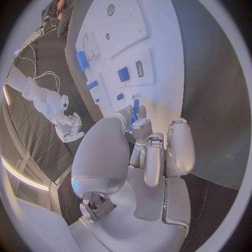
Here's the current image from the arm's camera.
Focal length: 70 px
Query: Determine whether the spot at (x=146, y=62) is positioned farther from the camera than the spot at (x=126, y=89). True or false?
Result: False
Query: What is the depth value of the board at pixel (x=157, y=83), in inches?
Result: ~4.6 inches
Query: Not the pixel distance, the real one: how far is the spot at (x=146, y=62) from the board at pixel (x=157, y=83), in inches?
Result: ~1.5 inches
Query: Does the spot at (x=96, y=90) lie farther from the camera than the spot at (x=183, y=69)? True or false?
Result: True
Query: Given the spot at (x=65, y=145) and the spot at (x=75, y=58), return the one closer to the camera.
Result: The spot at (x=75, y=58)
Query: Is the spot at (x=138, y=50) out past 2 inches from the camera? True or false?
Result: True
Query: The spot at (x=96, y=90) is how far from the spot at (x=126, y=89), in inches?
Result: ~6.0 inches
